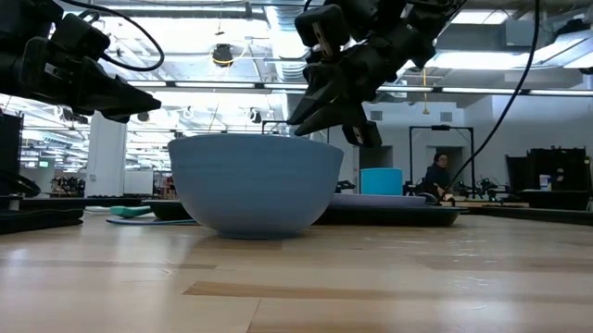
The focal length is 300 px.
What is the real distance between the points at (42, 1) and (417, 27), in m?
0.483
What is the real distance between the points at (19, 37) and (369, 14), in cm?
43.6
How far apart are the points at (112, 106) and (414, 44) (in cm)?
38.2
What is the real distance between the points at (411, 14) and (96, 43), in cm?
41.4
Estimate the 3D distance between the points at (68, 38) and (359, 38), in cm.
36.9
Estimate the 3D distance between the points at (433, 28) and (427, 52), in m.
0.033
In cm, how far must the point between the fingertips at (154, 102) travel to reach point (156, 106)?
1.3
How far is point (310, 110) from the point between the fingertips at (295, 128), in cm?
2.8
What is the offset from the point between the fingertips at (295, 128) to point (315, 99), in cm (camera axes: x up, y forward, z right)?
3.0, -1.2, 2.3
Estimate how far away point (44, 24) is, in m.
0.388
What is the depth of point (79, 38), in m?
0.365
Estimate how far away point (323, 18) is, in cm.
30.1
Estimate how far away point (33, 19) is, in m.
0.376
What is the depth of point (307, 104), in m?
0.342
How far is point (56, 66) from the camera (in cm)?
36.4
